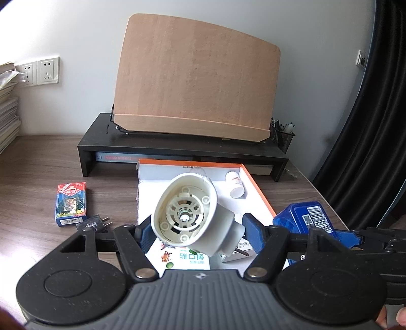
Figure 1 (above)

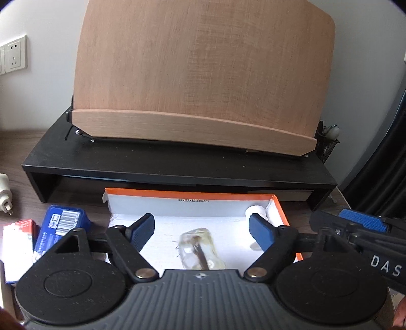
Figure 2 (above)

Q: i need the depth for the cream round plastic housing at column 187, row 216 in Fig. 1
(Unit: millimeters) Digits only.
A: 126
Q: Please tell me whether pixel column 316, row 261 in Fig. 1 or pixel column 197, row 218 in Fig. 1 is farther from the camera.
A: pixel column 197, row 218 in Fig. 1
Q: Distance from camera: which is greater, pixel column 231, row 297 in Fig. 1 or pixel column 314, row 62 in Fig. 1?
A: pixel column 314, row 62 in Fig. 1
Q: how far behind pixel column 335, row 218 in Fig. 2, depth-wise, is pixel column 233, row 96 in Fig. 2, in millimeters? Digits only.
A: 124
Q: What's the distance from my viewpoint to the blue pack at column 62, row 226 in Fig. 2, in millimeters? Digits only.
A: 170
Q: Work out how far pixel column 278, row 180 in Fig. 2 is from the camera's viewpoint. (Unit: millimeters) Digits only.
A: 244
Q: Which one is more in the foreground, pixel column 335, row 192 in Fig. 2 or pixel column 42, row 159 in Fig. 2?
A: pixel column 42, row 159 in Fig. 2
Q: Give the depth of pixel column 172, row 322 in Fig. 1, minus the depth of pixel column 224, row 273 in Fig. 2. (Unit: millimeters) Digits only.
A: -23
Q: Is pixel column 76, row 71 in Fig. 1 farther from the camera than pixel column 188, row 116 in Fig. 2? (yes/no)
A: Yes
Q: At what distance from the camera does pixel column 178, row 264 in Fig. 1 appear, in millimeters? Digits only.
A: 218
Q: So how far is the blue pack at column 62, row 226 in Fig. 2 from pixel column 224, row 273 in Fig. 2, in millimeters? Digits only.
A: 204
